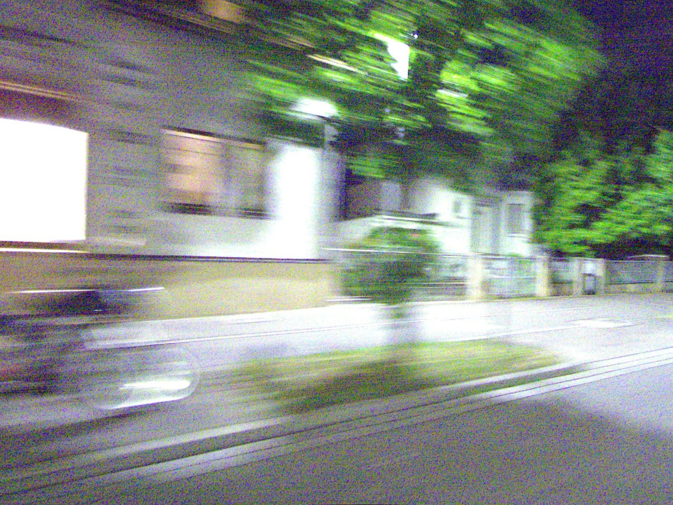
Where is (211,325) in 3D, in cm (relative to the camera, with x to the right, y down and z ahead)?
(-212, 119, 723)

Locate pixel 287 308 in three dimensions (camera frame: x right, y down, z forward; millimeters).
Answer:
(-999, 1099, 8575)

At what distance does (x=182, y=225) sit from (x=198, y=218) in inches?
11.6

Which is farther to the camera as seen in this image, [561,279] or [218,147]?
[561,279]

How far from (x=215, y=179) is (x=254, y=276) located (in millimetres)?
1968

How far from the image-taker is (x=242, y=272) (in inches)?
326

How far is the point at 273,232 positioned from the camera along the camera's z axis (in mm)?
8624

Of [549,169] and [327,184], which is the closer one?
[327,184]

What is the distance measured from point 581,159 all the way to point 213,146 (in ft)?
45.7

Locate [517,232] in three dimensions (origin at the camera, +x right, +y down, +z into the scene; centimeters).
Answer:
(840, -91, 1873)

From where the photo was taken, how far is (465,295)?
37.1 ft

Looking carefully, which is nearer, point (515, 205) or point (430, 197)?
point (430, 197)

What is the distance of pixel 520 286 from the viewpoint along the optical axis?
40.7 feet

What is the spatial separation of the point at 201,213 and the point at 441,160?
16.3 ft

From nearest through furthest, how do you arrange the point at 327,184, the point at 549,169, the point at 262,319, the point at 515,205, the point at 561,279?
the point at 262,319 < the point at 327,184 < the point at 561,279 < the point at 549,169 < the point at 515,205

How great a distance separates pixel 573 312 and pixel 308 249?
249 inches

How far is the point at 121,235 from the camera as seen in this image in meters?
7.39

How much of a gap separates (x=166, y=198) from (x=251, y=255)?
1.85 meters

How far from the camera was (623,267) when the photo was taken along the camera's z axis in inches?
587

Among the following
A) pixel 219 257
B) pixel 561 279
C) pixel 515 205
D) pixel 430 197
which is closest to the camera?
pixel 219 257

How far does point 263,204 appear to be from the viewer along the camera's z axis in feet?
28.7

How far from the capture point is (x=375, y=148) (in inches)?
229

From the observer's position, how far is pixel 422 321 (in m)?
7.74
